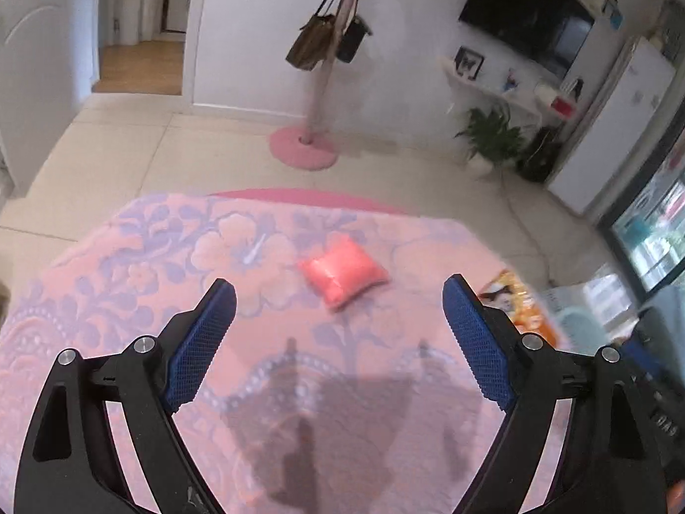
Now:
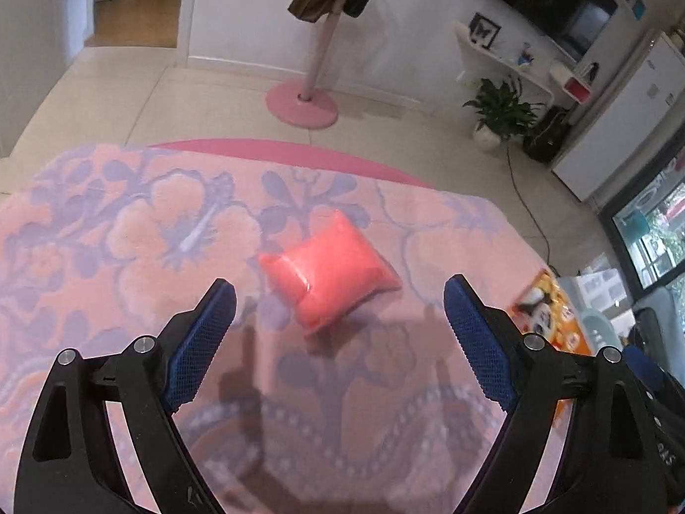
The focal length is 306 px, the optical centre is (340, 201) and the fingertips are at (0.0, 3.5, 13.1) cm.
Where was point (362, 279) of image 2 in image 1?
[364, 274]
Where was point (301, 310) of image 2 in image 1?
[327, 294]
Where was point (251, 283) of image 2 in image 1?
[292, 281]
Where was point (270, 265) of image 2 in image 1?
[305, 268]
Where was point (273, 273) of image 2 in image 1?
[307, 273]
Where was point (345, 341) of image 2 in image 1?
[355, 316]
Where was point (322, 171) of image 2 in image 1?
[335, 208]
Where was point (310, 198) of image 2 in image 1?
[326, 227]
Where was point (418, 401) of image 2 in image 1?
[408, 357]
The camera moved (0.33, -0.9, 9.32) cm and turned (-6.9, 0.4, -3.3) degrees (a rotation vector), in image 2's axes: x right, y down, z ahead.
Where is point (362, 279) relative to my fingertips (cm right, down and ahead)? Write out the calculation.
In image 1: (364, 274)
Lens distortion: small
With the camera's turn undone = (364, 274) rotated by (6.9, -0.4, 3.3) degrees = (358, 237)
Parallax in y = 237 - 279 = -42 px
Pixels from centre = 237 - 201 = 36 px
Depth = (focal length * move down - pixels from centre * move ahead) / parallax = (306 * (-0.9) - 36 * 9.32) / (-42) = (-275.4 - 335.52) / (-42) = -610.92 / (-42) = 14.5 cm
Right of the camera = (x - centre x) * depth / focal length = (362 - 340) * 14.5 / 306 = 1.0 cm
Down from the camera = (y - centre y) * depth / focal length = (279 - 201) * 14.5 / 306 = 3.7 cm
From the fingertips = (right, down, depth) - fingertips = (1.0, 3.7, 14.5) - (0.0, 3.5, 13.1) = (1.0, 0.2, 1.4) cm
If I closed now, would that point be between the fingertips? maybe
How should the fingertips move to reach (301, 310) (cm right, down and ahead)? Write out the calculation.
In image 1: (327, 294)
Lens distortion: small
With the camera's turn undone = (327, 294) rotated by (6.9, -0.4, 3.3) degrees = (321, 254)
Parallax in y = 254 - 310 = -56 px
Pixels from centre = 254 - 201 = 53 px
Depth = (focal length * move down - pixels from centre * move ahead) / parallax = (306 * (-0.9) - 53 * 9.32) / (-56) = (-275.4 - 493.96) / (-56) = -769.36 / (-56) = 13.7 cm
Right of the camera ~ -1.8 cm
Down from the camera ~ 5.1 cm
From the fingertips = (right, down, depth) - fingertips = (-1.8, 5.1, 13.7) - (0.0, 3.5, 13.1) = (-1.8, 1.6, 0.6) cm
If I closed now, would that point be between the fingertips? maybe
